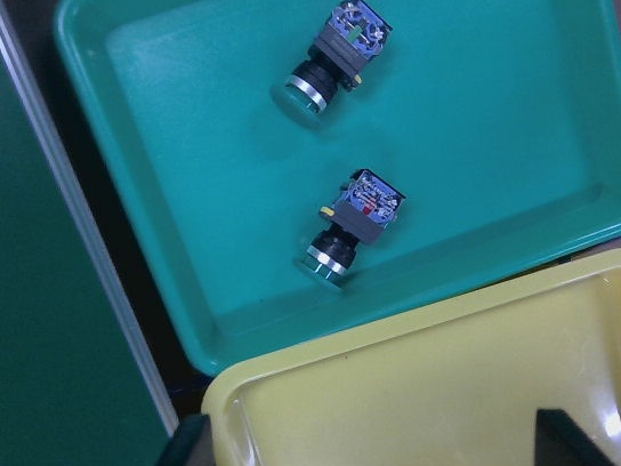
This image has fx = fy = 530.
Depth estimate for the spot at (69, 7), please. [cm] 30.0 cm
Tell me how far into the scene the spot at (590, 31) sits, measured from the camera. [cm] 34.1 cm
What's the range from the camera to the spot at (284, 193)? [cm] 35.4 cm
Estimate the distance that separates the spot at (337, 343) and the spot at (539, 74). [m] 0.228 m
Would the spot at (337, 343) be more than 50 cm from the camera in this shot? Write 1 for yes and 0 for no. 0
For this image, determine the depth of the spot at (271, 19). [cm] 33.6 cm
